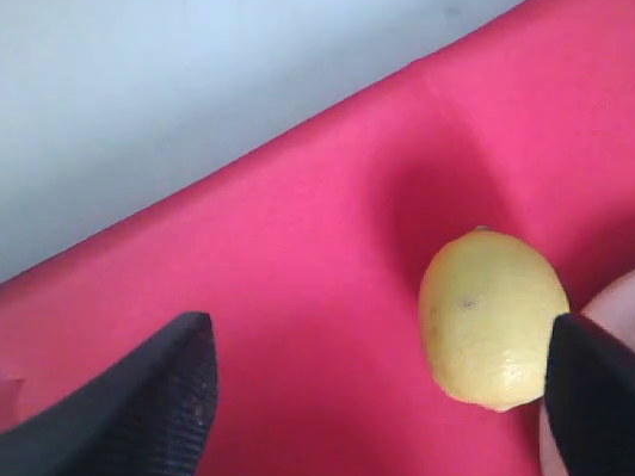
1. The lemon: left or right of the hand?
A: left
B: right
B
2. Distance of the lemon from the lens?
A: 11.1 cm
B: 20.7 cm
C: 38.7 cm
B
